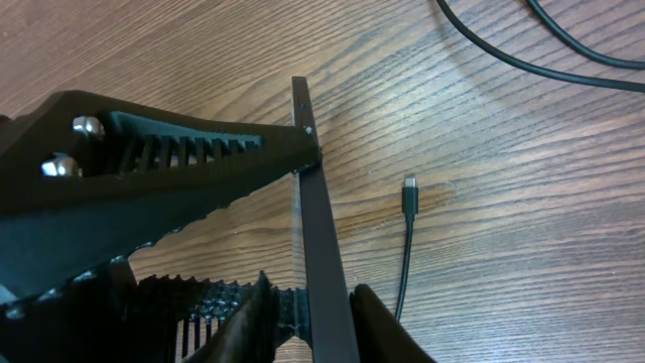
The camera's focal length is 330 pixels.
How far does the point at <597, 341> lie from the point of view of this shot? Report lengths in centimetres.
21.7 centimetres.

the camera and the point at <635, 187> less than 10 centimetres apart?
No.

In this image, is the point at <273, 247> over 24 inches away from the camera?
No.

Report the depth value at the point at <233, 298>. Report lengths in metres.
0.144 metres.

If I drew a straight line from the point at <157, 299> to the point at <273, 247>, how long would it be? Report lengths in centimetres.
15.1 centimetres.

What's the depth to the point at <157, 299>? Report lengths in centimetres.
14.1 centimetres.

